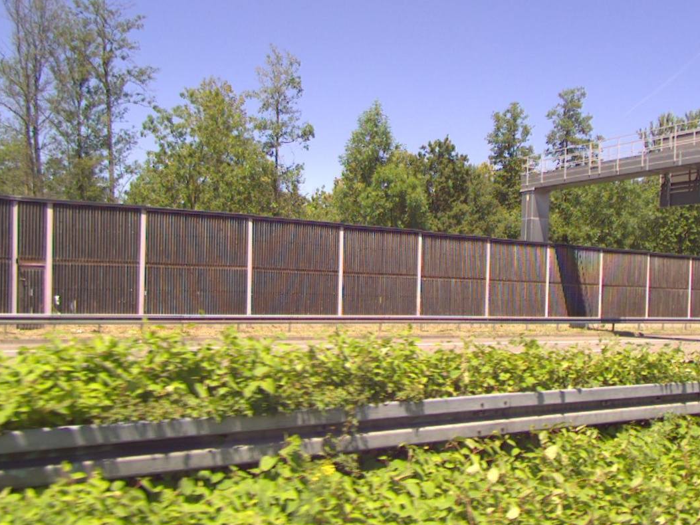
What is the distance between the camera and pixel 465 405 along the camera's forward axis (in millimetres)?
4623

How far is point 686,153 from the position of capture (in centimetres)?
2614

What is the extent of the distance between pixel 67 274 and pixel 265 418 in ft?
67.2

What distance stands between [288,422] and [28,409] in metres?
1.42

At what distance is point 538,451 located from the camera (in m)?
4.33

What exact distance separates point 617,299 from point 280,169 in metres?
19.8

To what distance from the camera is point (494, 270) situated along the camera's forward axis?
31586 mm

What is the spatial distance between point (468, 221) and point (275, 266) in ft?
86.8

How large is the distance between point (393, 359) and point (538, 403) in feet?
4.50

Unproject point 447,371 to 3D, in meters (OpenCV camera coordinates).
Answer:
(0.74, 0.80, 4.96)

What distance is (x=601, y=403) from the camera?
5.35 metres

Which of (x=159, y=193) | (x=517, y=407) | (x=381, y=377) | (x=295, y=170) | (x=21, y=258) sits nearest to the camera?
(x=381, y=377)

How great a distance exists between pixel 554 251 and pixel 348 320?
41.3 feet

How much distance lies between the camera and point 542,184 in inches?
1316

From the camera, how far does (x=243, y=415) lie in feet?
12.3

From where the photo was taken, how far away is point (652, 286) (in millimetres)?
37662

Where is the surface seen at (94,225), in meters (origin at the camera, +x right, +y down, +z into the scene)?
(-8.73, -1.20, 22.62)

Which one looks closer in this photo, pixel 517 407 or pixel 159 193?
pixel 517 407

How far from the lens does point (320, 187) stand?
3111 inches

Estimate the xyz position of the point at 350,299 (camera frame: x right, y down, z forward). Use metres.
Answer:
(0.02, 1.51, 27.61)

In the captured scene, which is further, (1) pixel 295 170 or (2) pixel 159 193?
(2) pixel 159 193

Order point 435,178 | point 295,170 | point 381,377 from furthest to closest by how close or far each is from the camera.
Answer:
point 435,178, point 295,170, point 381,377
